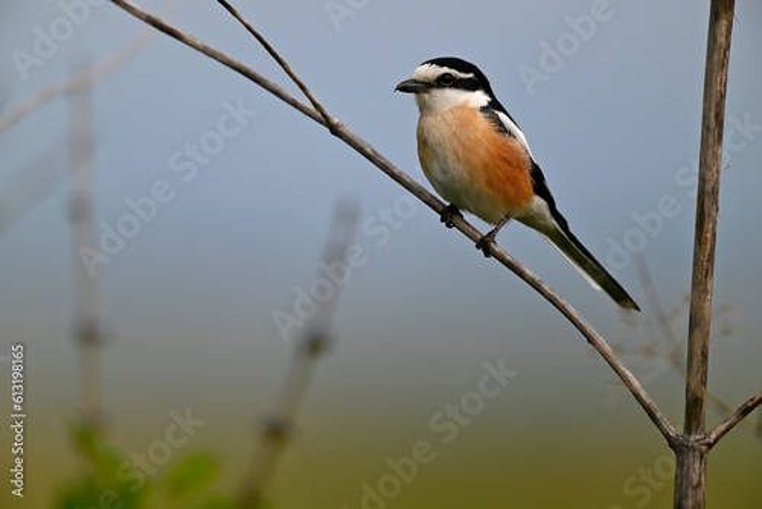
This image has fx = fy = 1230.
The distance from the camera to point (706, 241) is 14 in.
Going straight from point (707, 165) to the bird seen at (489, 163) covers 9 in.
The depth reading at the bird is 23 in.
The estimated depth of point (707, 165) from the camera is 14 in.
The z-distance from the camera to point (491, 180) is 23 in.
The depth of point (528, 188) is 24 in.
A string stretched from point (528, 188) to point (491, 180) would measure 1 in.
